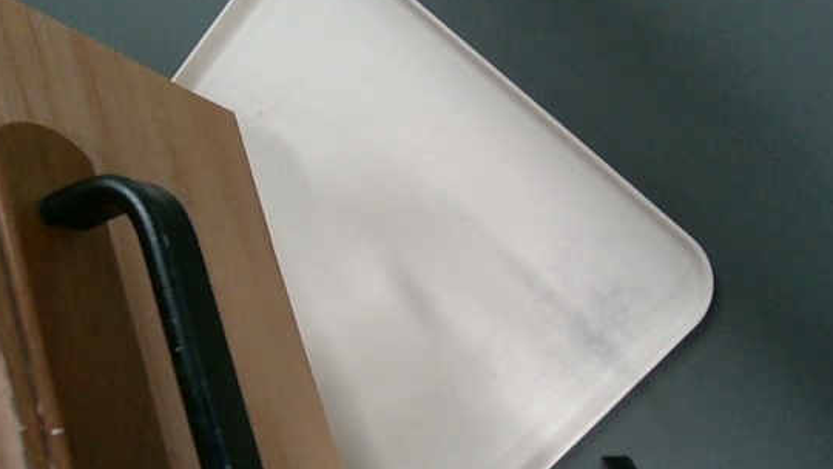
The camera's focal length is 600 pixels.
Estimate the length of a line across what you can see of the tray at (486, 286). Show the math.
True span ≈ 38.2 cm
Opposite edges: (196, 49), (581, 434)
Span in the image = √((581 - 196)² + (434 - 49)²) = 544 px
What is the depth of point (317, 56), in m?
0.41
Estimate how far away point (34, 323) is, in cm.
13.6
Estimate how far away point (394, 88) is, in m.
0.40
